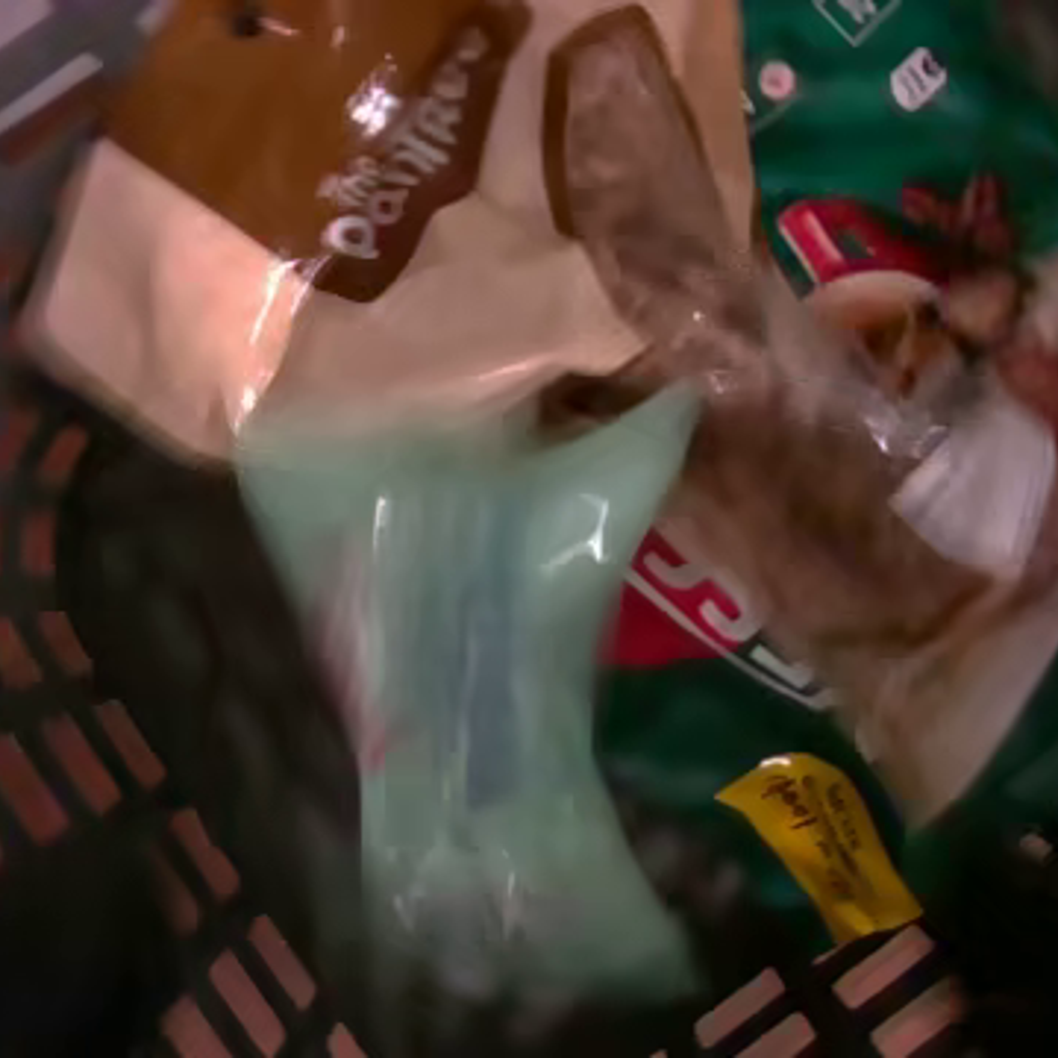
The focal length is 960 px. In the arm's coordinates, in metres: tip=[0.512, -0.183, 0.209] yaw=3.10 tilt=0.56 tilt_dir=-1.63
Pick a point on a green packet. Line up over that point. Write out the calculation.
Green packet: at (1015, 324)
Going straight down, the gripper lands at: (567, 759)
Gap right in the picture ≈ 0.092 m
Gap up in the picture ≈ 0.089 m
Picture right, in the arm's axes = (cos(yaw), sin(yaw)) = (cos(3.10), sin(3.10)) = (-0.999, 0.042)
Picture up, in the arm's axes = (-sin(yaw), cos(yaw)) = (-0.042, -0.999)
Move = gap right · picture right + gap up · picture up = 0.092 · (-0.999, 0.042) + 0.089 · (-0.042, -0.999) = (-0.096, -0.085) m
Goal = tip + move = (0.512, -0.183) + (-0.096, -0.085) = (0.416, -0.268) m
Length of the move = √((-0.096)² + (-0.085)²) = 0.128 m
Already lined up (within 0.02 m)? 0.128 ≥ 0.02, so no
